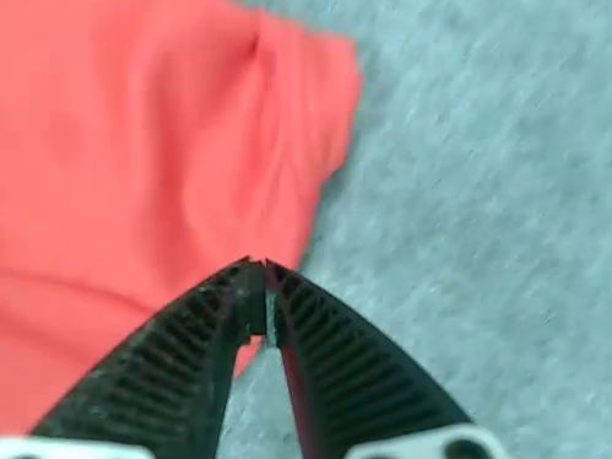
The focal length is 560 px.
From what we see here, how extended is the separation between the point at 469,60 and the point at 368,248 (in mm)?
88

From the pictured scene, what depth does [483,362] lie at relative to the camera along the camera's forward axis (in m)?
0.25

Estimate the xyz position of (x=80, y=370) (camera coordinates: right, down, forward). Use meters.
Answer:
(-0.085, 0.053, 0.213)

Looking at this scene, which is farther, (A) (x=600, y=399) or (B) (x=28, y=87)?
(A) (x=600, y=399)

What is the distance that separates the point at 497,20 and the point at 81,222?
184 millimetres

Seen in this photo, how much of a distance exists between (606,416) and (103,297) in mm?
240

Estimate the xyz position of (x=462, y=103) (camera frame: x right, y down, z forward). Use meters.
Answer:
(0.066, -0.053, 0.232)

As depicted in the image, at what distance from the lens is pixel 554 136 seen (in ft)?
0.81

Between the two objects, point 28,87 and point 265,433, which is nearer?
point 28,87

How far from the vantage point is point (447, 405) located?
0.09m

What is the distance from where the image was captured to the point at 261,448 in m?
0.24

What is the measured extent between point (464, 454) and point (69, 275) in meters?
0.17

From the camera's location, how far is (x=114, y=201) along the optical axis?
0.20 meters

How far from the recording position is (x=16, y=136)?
195 mm

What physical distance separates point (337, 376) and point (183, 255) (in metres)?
0.13

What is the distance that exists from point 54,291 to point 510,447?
210mm

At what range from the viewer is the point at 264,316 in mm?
129

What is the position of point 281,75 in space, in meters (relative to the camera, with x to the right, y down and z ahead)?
(-0.009, -0.058, 0.206)

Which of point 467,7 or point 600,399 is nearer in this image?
point 467,7

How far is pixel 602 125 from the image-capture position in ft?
0.82

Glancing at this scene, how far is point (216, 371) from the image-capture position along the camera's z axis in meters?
0.10
